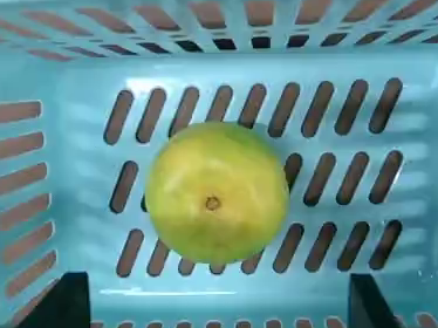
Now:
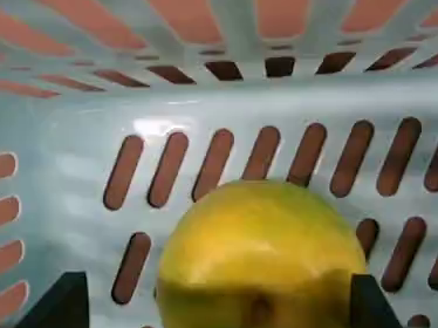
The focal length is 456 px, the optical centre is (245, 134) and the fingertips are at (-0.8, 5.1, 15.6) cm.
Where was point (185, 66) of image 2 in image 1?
[163, 43]
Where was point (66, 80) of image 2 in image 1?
[81, 49]
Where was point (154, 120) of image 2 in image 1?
[141, 79]
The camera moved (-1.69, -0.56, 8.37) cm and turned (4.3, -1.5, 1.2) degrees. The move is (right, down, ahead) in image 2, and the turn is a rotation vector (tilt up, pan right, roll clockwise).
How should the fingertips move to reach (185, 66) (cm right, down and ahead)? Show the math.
Match in image 1: (163, 43)
Lens distortion: small
Without the rotation = (163, 43) rotated by (-4.3, 1.5, -1.2) degrees = (175, 80)
Shift in y = 80 - 66 = 14 px
Pixels from centre = 80 - 134 = -54 px
Depth = (focal length × move down - pixels from centre × move ahead) / shift = (456 × (-0.56) - (-54) × 8.37) / 14 = (-255.36 - (-451.98)) / 14 = 196.62 / 14 = 14.0 cm
Right of the camera = (x - centre x) × depth / focal length = (185 - 245) × 14.0 / 456 = -1.8 cm
Down from the camera = (y - centre y) × depth / focal length = (66 - 134) × 14.0 / 456 = -2.1 cm
Offset = (right, down, depth) - fingertips = (-1.8, -2.1, 14.0) - (-0.8, 5.1, 15.6) = (-1.0, -7.2, -1.6) cm
Would closing now pinch that exact spot? no
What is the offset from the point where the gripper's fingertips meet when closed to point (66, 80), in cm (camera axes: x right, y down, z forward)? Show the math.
Match in image 1: (81, 49)
Lens distortion: small
Without the rotation = (81, 49) rotated by (-4.3, 1.5, -1.2) degrees = (95, 88)
Shift in x = 95 - 66 = 29 px
Pixels from centre = 95 - 245 = -150 px
Depth = (focal length × move right - pixels from centre × move ahead) / shift = (456 × (-1.69) - (-150) × 8.37) / 29 = (-770.64 - (-1255.5)) / 29 = 484.86 / 29 = 16.7 cm
Right of the camera = (x - centre x) × depth / focal length = (66 - 245) × 16.7 / 456 = -6.6 cm
Down from the camera = (y - centre y) × depth / focal length = (80 - 134) × 16.7 / 456 = -2.0 cm
Offset = (right, down, depth) - fingertips = (-6.6, -2.0, 16.7) - (-0.8, 5.1, 15.6) = (-5.8, -7.1, 1.1) cm
Would closing now pinch that exact spot? no
